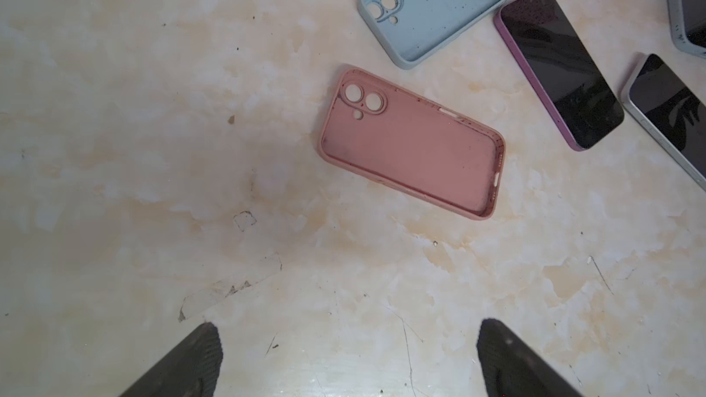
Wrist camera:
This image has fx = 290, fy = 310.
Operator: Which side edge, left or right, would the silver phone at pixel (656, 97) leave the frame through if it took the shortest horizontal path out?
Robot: Right
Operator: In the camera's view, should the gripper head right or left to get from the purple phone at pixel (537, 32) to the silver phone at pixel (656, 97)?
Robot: Right
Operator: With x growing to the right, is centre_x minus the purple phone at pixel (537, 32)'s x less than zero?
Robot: Yes
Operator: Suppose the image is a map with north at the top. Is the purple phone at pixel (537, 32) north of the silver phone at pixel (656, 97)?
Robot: Yes
